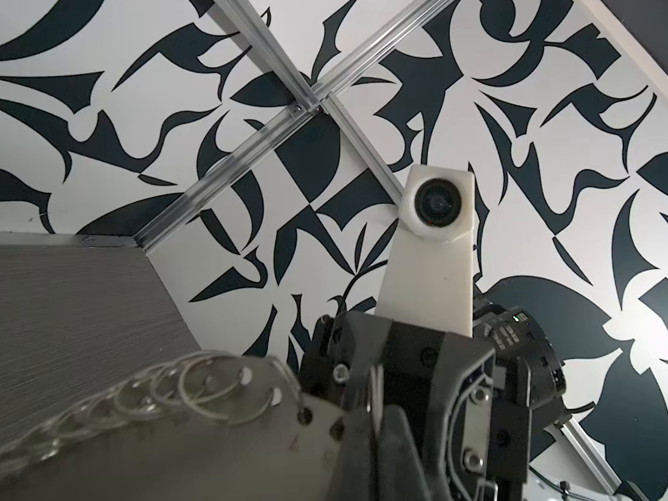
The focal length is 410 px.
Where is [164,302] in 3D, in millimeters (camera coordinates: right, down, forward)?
(-296, 81, 768)

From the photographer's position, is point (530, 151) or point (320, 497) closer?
point (320, 497)

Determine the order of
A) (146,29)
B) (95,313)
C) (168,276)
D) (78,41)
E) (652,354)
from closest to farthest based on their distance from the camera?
1. (78,41)
2. (146,29)
3. (95,313)
4. (652,354)
5. (168,276)

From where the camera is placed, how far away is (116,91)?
0.506m

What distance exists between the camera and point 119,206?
28.48 inches

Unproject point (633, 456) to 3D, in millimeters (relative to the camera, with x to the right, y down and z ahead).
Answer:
(521, 330, 692)

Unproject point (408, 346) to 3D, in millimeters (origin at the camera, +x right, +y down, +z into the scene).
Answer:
(33, 38, 176)

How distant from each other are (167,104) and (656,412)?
92.5 centimetres

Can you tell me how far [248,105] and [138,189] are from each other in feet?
0.753

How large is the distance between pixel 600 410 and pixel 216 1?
2.745ft

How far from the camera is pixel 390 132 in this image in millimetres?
770

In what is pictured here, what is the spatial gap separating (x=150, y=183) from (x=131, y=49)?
0.289 meters

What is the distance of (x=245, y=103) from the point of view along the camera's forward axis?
695mm

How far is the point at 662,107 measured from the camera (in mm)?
669

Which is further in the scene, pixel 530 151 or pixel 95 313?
pixel 530 151

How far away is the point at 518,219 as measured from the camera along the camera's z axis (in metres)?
0.724

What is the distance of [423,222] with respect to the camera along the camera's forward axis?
0.619ft

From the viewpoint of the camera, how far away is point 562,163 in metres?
0.706

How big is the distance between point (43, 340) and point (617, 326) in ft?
2.824

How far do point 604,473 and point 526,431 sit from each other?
0.700 meters

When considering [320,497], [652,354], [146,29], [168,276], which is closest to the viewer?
[320,497]

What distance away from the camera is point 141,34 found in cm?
45.6

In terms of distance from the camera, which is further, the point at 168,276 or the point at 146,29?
the point at 168,276
